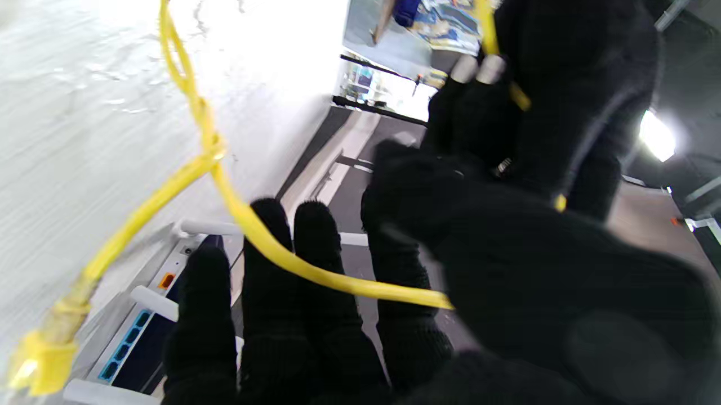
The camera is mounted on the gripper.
How far is pixel (672, 244) from where the picture was taken in centimetres? Roughly is fine. Tell me briefly.
84 cm or so.
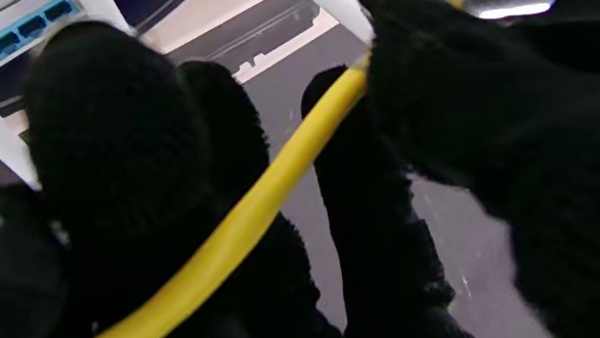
How far is pixel (508, 191) from where the picture was taken in centimetres? Roughly is fine. Tell me briefly.
6 cm or so.
